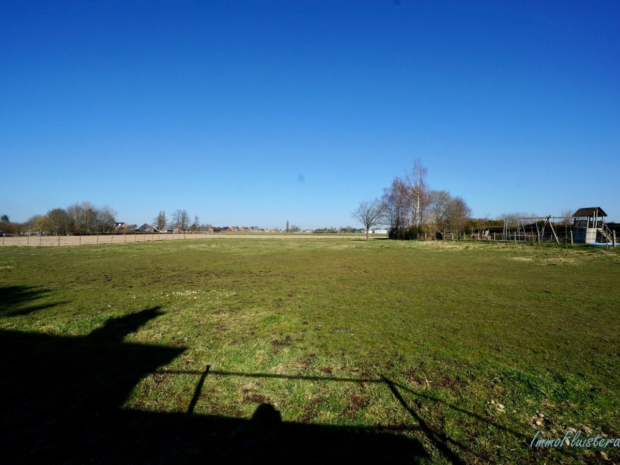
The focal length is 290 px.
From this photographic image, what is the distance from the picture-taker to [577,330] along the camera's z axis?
7.47 metres

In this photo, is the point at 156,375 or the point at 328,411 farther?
the point at 156,375

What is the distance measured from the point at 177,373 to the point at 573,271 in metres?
21.7

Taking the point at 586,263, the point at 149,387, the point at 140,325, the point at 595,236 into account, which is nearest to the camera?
the point at 149,387

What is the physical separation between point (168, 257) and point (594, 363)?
29107mm

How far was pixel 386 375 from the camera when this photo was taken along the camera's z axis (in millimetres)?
5183

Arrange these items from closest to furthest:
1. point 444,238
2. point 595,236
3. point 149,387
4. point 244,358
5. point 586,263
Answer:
point 149,387 < point 244,358 < point 586,263 < point 595,236 < point 444,238

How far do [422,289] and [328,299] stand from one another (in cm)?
447

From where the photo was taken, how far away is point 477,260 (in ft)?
77.5

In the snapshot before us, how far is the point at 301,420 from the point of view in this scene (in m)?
3.98

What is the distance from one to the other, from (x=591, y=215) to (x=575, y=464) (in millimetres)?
45146

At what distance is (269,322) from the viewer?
8.12 metres

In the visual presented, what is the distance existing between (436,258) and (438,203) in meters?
36.3

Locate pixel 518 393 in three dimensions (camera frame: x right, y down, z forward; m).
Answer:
(3.22, 2.49, 4.63)

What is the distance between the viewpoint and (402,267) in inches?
780

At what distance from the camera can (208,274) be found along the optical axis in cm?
1685

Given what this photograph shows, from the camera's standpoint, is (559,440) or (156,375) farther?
(156,375)

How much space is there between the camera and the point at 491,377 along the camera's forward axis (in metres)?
5.09

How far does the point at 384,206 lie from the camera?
6306 cm

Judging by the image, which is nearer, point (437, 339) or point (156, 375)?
point (156, 375)

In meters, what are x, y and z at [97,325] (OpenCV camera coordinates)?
(-5.68, 2.48, 7.65)

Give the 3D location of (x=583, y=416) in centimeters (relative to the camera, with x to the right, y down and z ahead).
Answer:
(370, 250, 410)

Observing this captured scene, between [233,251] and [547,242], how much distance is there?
35.8 metres
